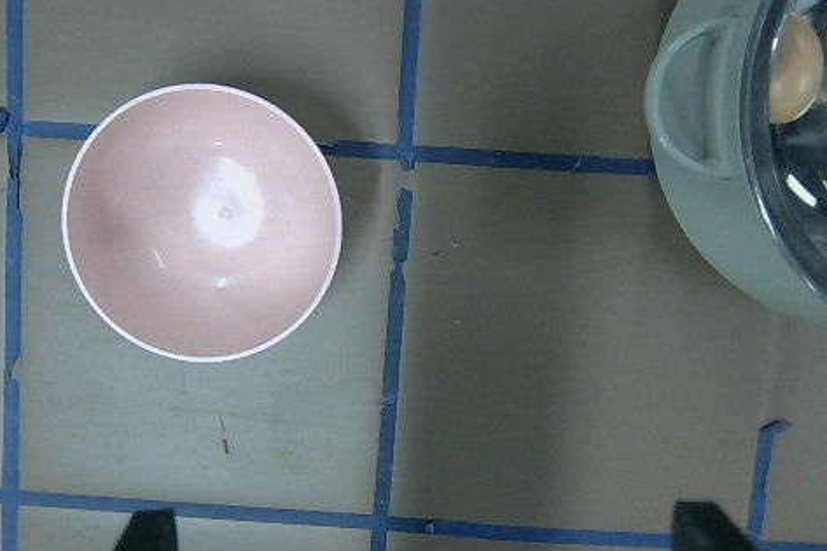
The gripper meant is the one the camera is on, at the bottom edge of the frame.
left-right and up-down from the tool axis to the tan egg at (x=799, y=63) (meters) = right 0.209 and up 0.116
approach-axis distance from the fingertips to the tan egg at (x=799, y=63) (meters) = 0.264
